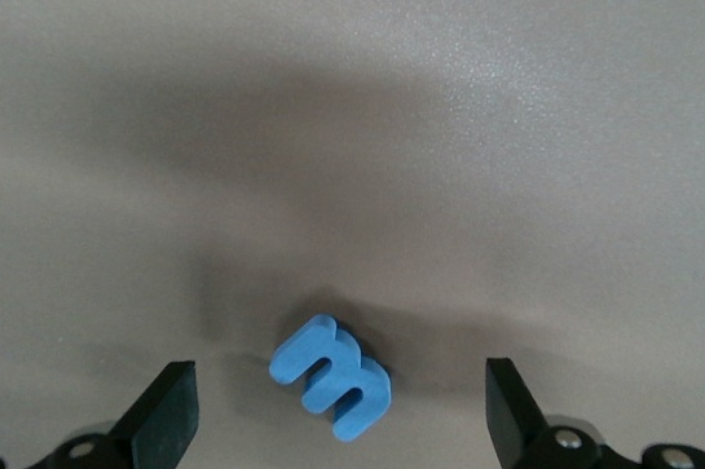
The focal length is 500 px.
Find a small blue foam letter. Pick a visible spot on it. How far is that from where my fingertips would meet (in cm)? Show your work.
Where the fingertips would meet: at (341, 370), depth ≈ 16.4 cm
Small blue foam letter: at (349, 372), depth ≈ 15.1 cm
Ahead = object depth - fingertip depth = 15.1 - 16.4 = -1.3 cm
Right of the fingertips ≈ 0.3 cm
Down from the fingertips ≈ -0.4 cm
Distance = sqrt(ahead^2 + right^2 + down^2) = sqrt((-1.3)^2 + 0.3^2 + (-0.4)^2) = 1.4 cm
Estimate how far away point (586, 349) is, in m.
0.158
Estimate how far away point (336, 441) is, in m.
0.162
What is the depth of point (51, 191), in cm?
14.5
